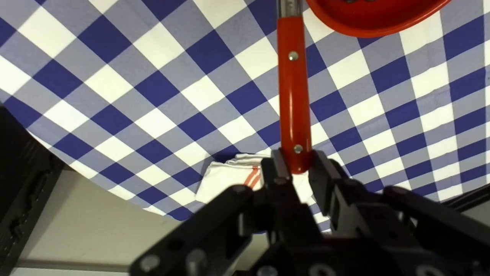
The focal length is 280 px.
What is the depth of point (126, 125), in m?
0.399
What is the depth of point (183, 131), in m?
0.413
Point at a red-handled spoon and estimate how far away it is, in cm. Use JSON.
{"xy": [293, 88], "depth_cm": 15.9}
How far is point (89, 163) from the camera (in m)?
0.447
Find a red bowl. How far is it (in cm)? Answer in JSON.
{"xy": [371, 28], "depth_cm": 27.1}
